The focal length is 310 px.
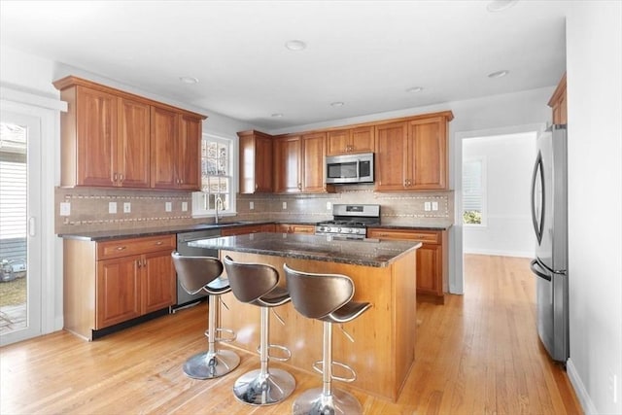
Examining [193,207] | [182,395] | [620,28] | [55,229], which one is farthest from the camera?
[193,207]

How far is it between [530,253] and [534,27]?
18.6 feet

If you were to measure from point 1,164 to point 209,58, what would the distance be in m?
2.01

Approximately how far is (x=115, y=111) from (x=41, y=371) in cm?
233

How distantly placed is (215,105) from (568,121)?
12.8 feet

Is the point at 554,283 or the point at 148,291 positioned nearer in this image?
the point at 554,283

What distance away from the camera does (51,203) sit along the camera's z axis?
296 cm

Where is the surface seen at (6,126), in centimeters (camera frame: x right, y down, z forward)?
(-266, -70, 273)

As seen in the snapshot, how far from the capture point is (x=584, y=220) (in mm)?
1860

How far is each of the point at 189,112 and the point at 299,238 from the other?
7.86ft

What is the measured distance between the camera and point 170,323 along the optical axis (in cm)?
316

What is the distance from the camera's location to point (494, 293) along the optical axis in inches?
165

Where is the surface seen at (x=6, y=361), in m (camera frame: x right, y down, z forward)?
(-2.34, 1.18, 2.40)

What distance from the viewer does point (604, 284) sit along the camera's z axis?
156cm

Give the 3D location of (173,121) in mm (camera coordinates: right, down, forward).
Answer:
(-1632, -1015, 3709)

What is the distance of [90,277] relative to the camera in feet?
9.23

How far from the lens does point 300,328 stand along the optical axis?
2.27m

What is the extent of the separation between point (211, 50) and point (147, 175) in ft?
5.10

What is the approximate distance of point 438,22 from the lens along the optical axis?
236 cm

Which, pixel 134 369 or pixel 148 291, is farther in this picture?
pixel 148 291

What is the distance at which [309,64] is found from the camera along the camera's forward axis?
308 cm

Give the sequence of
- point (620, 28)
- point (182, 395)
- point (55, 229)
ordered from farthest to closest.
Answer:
point (55, 229) → point (182, 395) → point (620, 28)

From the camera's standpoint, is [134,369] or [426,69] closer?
[134,369]
